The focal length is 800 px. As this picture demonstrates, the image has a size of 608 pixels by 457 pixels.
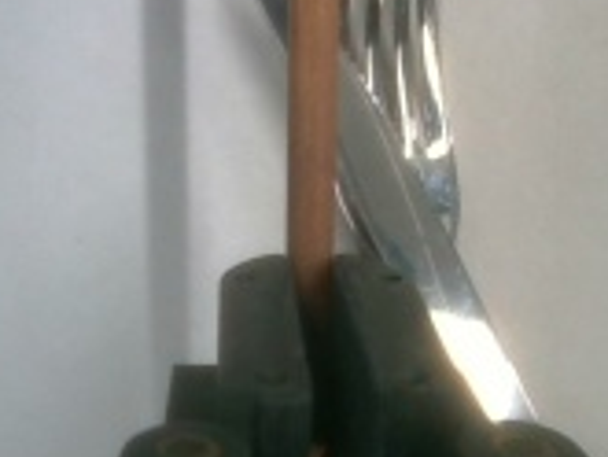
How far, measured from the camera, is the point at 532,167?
0.530ft

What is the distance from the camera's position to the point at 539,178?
0.531ft

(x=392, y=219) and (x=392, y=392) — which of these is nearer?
(x=392, y=392)

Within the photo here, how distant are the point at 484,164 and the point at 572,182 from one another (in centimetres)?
1.9

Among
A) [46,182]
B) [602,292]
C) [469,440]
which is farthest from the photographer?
[602,292]

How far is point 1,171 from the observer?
0.14 metres

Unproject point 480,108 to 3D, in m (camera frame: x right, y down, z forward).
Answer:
(0.034, -0.023, 0.159)

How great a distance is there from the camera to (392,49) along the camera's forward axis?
0.15 m

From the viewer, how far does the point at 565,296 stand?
162 mm

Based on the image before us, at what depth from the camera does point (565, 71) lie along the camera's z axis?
16.4 centimetres

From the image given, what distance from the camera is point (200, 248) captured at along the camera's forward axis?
14.5 cm

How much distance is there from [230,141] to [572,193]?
0.227 ft

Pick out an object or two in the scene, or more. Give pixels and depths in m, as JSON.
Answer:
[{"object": "chopstick", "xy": [307, 46], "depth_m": 0.084}]

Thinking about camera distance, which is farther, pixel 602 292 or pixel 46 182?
pixel 602 292

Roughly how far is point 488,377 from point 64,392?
0.08 m

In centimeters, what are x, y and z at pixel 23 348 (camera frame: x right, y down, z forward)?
(-4.9, 2.1, 13.7)

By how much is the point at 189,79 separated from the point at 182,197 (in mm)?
21

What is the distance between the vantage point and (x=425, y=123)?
0.15 m
